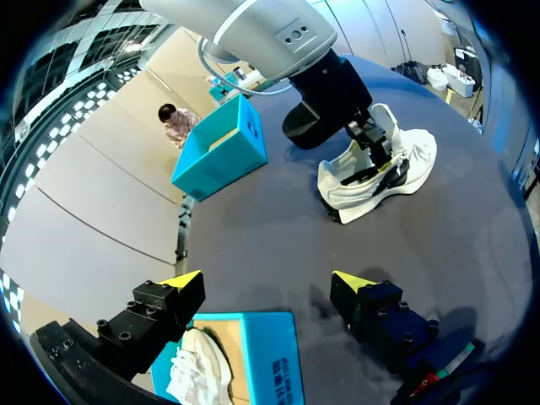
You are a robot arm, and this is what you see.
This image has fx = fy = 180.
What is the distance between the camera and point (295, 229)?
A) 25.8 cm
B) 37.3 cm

B) 37.3 cm

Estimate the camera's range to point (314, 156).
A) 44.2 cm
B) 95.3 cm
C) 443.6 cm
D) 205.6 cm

A) 44.2 cm

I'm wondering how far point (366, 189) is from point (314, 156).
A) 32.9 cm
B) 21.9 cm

B) 21.9 cm

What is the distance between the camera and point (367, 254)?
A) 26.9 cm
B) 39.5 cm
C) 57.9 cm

A) 26.9 cm

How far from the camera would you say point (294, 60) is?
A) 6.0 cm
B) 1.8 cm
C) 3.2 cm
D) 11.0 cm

D) 11.0 cm

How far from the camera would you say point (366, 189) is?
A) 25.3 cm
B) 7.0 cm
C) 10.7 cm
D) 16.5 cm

A) 25.3 cm

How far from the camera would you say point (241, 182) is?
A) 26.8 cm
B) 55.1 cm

B) 55.1 cm

